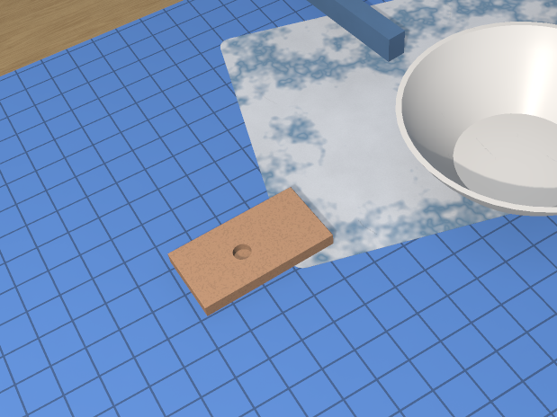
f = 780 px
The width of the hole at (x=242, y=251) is 0.5 inches.
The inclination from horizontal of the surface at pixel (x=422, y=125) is 53 deg.
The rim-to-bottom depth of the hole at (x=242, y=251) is 0.2 inches.
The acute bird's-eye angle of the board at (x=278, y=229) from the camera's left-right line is 32 deg.
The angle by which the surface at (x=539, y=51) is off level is 54 deg.
